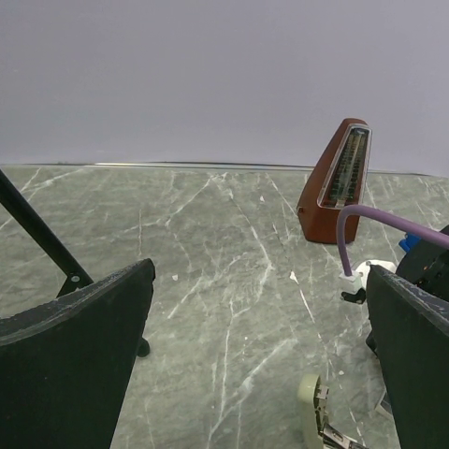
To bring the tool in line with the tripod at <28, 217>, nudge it left.
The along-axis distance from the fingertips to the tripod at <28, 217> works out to 3.3 inches.
